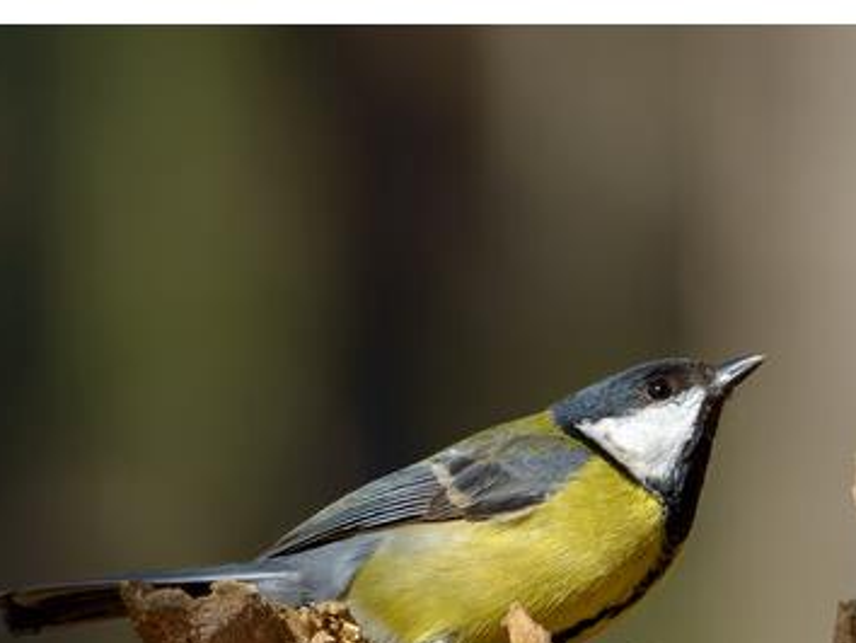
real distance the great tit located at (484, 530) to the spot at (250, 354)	2.5 in
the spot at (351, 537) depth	18.7 in
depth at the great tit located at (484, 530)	18.7 in
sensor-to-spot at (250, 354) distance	20.1 in
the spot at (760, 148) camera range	18.8 in
